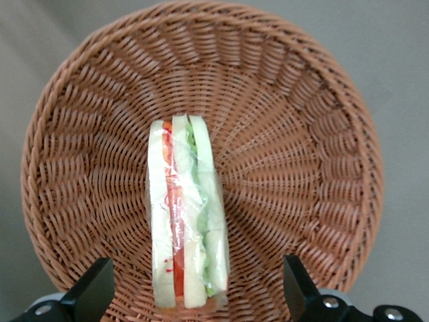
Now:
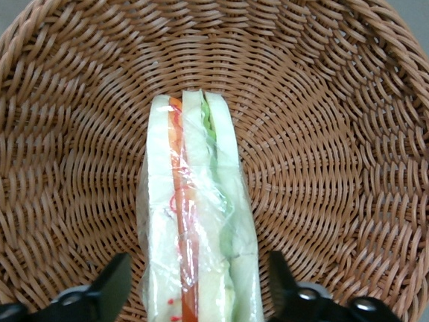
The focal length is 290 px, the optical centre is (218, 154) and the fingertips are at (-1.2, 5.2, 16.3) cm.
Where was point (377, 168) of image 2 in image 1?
[329, 161]
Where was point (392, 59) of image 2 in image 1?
[324, 80]
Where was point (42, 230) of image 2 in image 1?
[80, 226]
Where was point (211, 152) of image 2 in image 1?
[193, 162]
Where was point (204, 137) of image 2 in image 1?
[188, 151]
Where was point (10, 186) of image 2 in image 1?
[56, 196]
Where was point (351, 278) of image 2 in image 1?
[314, 248]
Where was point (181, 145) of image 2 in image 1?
[171, 159]
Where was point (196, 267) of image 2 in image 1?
[181, 239]
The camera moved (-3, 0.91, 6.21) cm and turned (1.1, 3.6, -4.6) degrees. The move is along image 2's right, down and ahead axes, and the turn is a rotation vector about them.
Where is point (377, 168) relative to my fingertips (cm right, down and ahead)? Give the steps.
In image 1: (329, 161)
Lens distortion: small
Without the rotation = (329, 161) rotated by (-1.1, -3.6, 4.6) degrees = (308, 174)
Parallax in x = 308 - 377 = -69 px
Pixels from centre = 308 - 218 = 90 px
Depth = (focal length × move right - pixels from centre × move ahead) / parallax = (290 × (-3) - 90 × 6.21) / (-69) = (-870 - 558.9) / (-69) = -1428.9 / (-69) = 20.7 cm
Right of the camera ≈ 11.5 cm
Down from the camera ≈ 0.9 cm
From the fingertips = (right, down, depth) - fingertips = (11.5, 0.9, 20.7) - (-1.2, 5.2, 16.3) = (12.7, -4.3, 4.4) cm
Between the fingers? no
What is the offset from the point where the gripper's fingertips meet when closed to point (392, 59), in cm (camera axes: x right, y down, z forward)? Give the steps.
In image 1: (324, 80)
Lens distortion: small
Without the rotation = (324, 80) rotated by (-1.1, -3.6, 4.6) degrees = (309, 95)
Parallax in x = 309 - 392 = -83 px
Pixels from centre = 309 - 218 = 91 px
Depth = (focal length × move right - pixels from centre × move ahead) / parallax = (290 × (-3) - 91 × 6.21) / (-83) = (-870 - 565.11) / (-83) = -1435.11 / (-83) = 17.3 cm
Right of the camera ≈ 10.5 cm
Down from the camera ≈ -5.8 cm
From the fingertips = (right, down, depth) - fingertips = (10.5, -5.8, 17.3) - (-1.2, 5.2, 16.3) = (11.7, -11.0, 1.0) cm
Between the fingers? no
